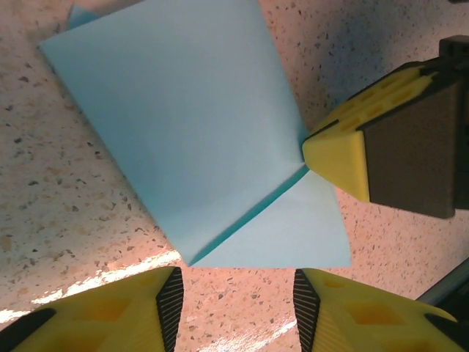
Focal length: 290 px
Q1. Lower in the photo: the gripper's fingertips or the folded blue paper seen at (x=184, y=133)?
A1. the gripper's fingertips

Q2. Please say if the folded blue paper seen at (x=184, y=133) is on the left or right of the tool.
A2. left

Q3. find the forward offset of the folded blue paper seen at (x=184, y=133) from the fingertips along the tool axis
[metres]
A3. 0.057 m

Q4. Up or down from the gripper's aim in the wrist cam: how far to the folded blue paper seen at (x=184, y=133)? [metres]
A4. 0.031 m up

